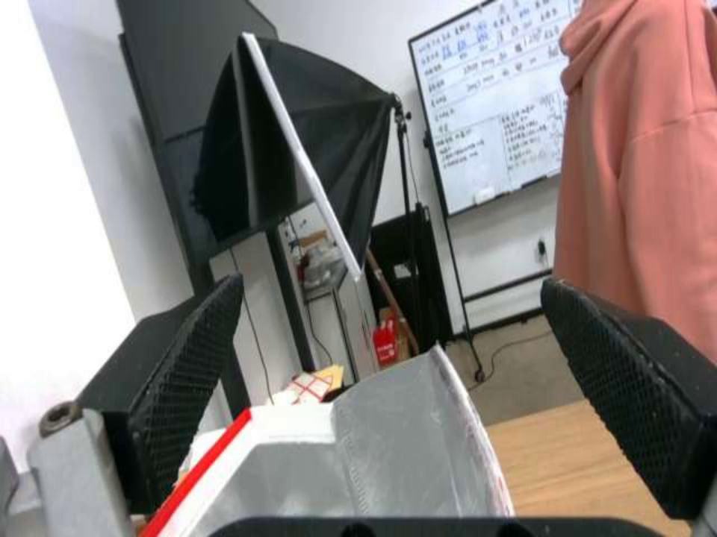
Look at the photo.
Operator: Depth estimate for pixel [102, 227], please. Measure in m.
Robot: 0.738 m
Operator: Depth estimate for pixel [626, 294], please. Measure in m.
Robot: 0.664 m
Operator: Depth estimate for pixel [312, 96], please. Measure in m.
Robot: 1.141 m
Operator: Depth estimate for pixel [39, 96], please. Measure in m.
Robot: 0.694 m
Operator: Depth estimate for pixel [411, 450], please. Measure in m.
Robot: 0.332 m
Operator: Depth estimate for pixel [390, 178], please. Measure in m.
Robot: 2.596 m
